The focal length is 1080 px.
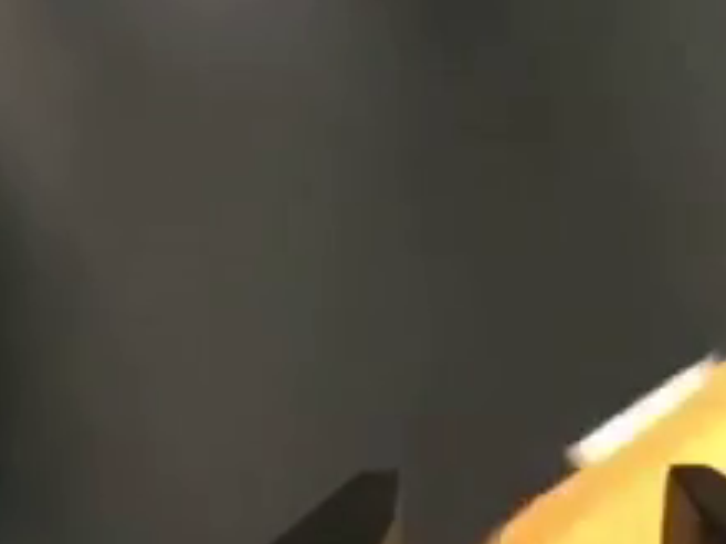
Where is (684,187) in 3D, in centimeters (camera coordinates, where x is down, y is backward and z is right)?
(-1.3, -16.3, 4.9)

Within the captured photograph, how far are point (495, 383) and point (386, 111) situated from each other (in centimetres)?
5.7

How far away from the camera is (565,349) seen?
0.163 m

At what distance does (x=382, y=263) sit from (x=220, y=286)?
0.109 feet

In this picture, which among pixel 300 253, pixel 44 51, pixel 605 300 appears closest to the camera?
pixel 605 300

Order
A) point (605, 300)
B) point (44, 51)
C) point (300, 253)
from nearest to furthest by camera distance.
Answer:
1. point (605, 300)
2. point (300, 253)
3. point (44, 51)

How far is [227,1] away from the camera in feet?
0.735

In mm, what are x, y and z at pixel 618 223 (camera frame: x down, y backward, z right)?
(-7, -166, 40)

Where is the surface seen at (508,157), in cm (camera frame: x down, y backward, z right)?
(-1.9, -17.9, 2.5)

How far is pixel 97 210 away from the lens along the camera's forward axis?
0.722 ft

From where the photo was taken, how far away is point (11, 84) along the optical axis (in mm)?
247

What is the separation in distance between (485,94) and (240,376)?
0.213 ft

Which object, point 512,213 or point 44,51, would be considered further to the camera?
point 44,51

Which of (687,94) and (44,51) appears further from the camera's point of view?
(44,51)

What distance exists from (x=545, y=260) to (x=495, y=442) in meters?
0.030

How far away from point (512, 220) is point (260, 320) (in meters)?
0.049

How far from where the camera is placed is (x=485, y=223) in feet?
0.580

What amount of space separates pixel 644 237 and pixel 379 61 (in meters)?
0.064

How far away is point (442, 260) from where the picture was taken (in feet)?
0.586

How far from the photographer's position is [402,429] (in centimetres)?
17.1

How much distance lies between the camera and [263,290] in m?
0.194

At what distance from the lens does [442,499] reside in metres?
0.163
